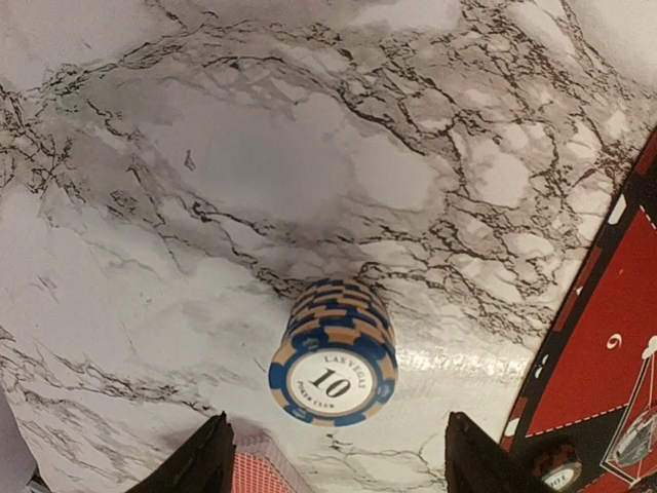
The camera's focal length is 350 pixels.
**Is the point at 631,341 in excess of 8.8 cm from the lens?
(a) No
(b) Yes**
(b) Yes

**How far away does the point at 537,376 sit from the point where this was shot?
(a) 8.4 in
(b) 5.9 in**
(b) 5.9 in

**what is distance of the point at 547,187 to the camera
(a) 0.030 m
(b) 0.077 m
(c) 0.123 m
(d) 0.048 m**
(c) 0.123 m

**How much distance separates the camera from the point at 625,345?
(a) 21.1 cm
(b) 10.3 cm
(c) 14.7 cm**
(c) 14.7 cm

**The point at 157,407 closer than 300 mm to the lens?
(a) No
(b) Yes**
(b) Yes

